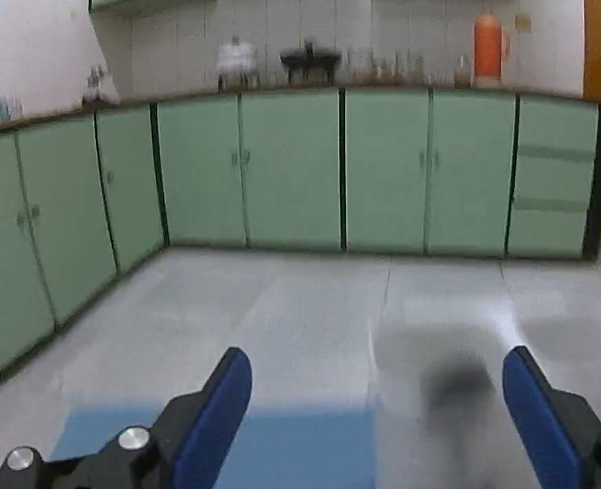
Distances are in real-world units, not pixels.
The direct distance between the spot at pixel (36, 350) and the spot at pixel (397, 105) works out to 1.67 m.
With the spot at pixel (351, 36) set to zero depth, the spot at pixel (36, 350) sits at -0.78 m.
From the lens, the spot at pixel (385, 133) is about 1.68 m away.
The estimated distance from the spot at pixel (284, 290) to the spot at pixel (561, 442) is 1.61 m.
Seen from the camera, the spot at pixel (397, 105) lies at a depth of 1.63 m.
